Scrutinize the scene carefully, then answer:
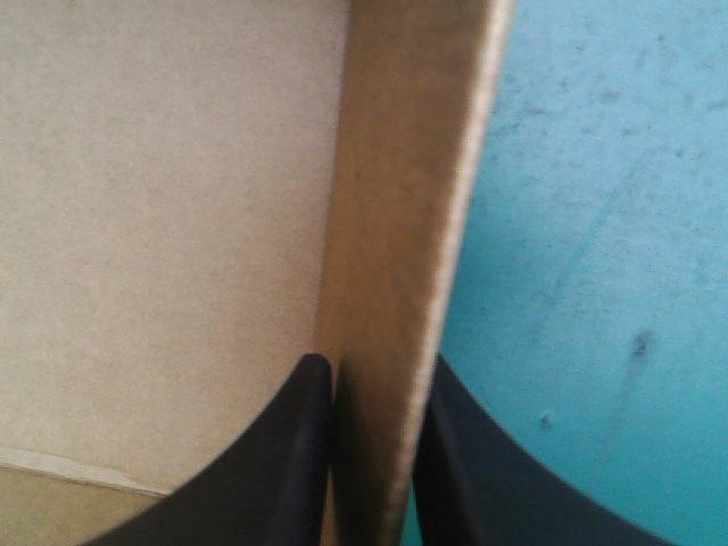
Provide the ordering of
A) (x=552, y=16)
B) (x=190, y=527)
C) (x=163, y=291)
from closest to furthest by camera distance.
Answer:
(x=190, y=527) → (x=552, y=16) → (x=163, y=291)

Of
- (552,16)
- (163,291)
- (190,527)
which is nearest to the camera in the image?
(190,527)

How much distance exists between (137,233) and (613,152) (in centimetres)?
14.3

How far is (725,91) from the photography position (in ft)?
0.51

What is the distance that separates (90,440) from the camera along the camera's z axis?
19.7 centimetres

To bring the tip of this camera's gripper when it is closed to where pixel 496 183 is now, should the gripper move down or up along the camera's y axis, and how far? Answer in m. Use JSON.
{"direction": "up", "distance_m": 0.051}

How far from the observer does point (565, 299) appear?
0.17 metres

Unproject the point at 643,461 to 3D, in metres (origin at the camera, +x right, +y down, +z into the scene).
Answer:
(0.089, 0.068, 0.180)

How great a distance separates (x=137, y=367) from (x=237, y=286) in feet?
0.16

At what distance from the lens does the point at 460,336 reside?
179 millimetres

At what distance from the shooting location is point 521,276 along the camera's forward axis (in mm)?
173

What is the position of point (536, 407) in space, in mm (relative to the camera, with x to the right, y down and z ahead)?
(55, 52, 180)

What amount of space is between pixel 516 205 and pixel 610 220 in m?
0.03

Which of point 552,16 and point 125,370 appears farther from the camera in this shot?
point 125,370

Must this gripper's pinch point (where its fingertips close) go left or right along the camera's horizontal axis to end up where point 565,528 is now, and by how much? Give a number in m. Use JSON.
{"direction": "right", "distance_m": 0.021}

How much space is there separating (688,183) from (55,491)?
22.8cm

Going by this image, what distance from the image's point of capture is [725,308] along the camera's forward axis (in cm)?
16.7

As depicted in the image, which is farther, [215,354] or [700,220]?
[215,354]

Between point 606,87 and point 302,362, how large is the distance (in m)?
0.12

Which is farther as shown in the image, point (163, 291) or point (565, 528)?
point (163, 291)

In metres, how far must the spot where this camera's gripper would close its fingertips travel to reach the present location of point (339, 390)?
0.007

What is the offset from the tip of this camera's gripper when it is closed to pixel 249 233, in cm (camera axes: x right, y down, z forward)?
(-3.6, -3.6, 4.8)

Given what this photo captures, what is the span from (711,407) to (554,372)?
4.8 cm

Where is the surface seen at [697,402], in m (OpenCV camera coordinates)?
(0.103, 0.048, 0.174)

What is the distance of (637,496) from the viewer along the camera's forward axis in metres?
0.18

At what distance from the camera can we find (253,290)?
0.18m

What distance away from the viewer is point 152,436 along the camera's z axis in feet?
0.64
